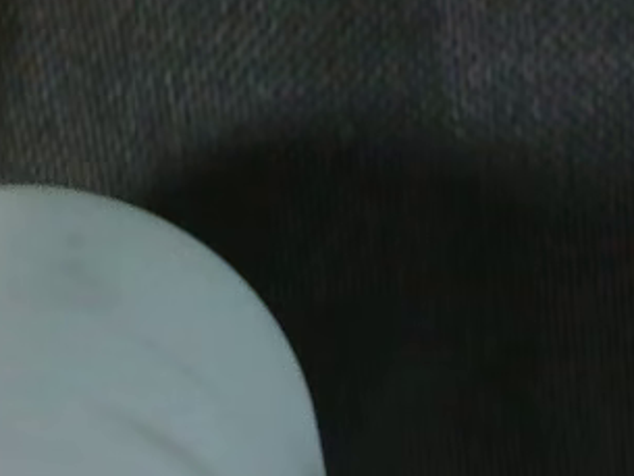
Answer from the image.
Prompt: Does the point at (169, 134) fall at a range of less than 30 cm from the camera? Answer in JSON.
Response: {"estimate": true}

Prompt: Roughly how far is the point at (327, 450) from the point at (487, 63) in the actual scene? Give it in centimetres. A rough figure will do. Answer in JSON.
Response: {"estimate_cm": 7}

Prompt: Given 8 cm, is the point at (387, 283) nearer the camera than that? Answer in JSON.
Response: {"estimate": false}

